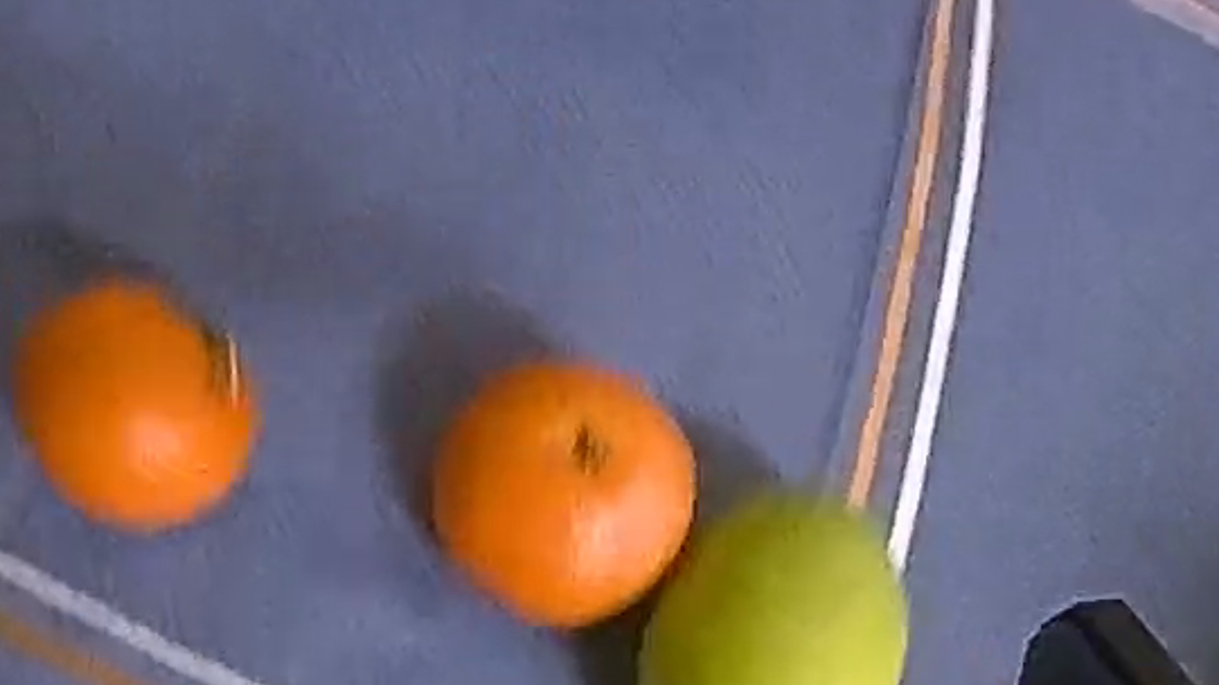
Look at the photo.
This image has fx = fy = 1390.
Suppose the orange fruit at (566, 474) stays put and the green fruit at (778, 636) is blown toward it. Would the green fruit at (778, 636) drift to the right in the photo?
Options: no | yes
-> no
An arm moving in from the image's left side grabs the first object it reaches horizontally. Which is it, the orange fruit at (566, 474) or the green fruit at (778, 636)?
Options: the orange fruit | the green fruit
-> the orange fruit
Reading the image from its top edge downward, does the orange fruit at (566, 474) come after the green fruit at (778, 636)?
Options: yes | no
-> no
